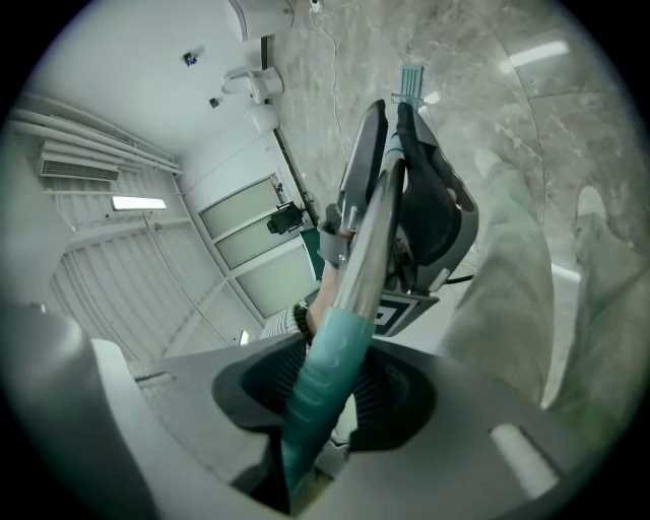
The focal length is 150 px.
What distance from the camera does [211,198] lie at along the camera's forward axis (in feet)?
9.797

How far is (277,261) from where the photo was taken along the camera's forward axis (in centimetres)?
386.4

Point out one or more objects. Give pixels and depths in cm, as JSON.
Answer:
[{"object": "surer teal grip", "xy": [330, 367], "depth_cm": 7.3}]

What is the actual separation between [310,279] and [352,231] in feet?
13.560

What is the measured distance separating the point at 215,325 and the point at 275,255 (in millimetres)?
2114

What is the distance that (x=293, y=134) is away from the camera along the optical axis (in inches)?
84.09

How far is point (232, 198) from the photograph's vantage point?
10.406 ft

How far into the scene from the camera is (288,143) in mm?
2648

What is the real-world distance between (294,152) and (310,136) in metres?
1.252

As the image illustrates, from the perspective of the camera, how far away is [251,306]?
12.928 feet

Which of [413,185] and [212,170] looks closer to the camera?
[413,185]

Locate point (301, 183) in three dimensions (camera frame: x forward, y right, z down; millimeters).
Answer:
(3269, -581, -1741)

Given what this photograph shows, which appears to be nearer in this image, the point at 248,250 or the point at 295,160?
the point at 295,160

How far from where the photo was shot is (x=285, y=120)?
203.4 centimetres

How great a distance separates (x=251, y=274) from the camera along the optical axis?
376.9 centimetres

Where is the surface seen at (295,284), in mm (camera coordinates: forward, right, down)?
(4134, -867, 697)

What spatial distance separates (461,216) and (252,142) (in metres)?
4.222

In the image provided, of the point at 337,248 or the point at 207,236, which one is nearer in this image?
the point at 337,248
